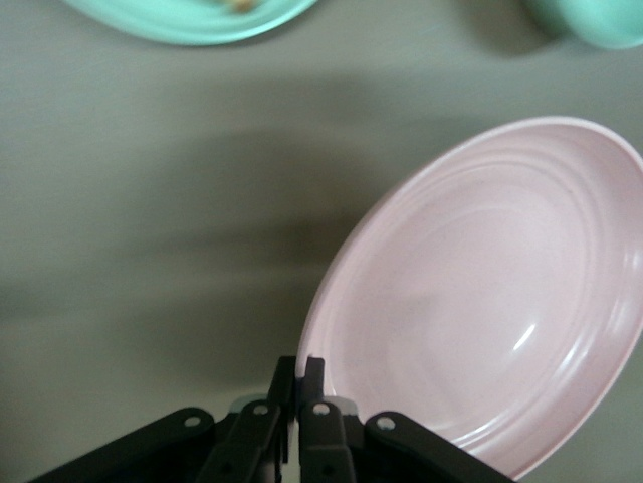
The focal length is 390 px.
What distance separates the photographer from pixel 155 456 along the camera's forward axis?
96 millimetres

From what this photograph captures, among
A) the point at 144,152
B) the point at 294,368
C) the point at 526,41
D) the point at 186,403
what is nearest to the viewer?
the point at 294,368

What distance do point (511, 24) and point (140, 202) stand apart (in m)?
0.286

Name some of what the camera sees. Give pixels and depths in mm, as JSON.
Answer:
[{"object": "pink plate", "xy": [502, 291], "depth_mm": 173}]

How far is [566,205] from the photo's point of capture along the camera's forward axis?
0.159 metres

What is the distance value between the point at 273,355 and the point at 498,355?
18.9 cm

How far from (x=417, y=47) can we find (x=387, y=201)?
187mm

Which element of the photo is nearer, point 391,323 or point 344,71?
point 391,323

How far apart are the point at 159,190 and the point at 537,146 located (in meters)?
0.215

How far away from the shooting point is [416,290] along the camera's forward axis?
0.530ft

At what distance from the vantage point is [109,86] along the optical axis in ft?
0.732

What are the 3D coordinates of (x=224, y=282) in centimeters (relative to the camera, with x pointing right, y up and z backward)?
(-7.4, -2.7, -28.7)

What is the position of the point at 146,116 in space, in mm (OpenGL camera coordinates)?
(-108, 78, -234)

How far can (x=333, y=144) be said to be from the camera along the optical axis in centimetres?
27.3

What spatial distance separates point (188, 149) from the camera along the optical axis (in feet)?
0.812

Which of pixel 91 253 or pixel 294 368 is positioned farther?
pixel 91 253

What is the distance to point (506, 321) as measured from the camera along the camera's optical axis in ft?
0.592

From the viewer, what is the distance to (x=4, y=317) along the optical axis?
25.4 cm
